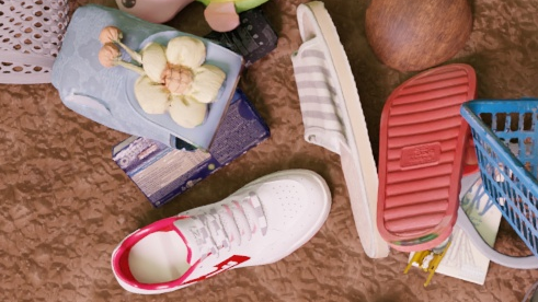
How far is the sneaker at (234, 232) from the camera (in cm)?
103.2
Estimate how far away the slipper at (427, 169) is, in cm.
98.0
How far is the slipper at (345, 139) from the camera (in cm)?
102.4
